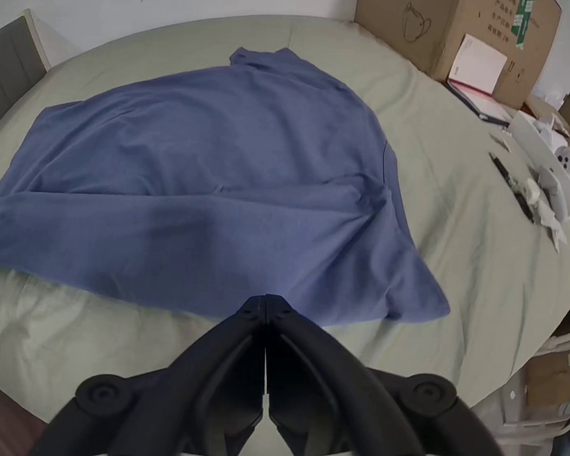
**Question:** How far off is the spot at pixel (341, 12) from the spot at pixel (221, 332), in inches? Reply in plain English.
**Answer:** Measured point to point, the spot at pixel (221, 332) and the spot at pixel (341, 12) are 46.0 inches apart.

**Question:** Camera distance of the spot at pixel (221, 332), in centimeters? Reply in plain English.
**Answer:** In this image, the depth of the spot at pixel (221, 332) is roughly 7.8 centimeters.

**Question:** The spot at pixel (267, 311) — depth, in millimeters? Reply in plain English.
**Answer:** Looking through the camera, the spot at pixel (267, 311) is about 92 millimeters away.

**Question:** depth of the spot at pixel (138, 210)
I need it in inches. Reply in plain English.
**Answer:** The camera is separated from the spot at pixel (138, 210) by 6.8 inches.

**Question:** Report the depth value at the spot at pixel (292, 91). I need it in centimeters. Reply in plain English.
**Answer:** The spot at pixel (292, 91) lies at roughly 29.3 centimeters from the camera.

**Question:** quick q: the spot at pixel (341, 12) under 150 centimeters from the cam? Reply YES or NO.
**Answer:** YES

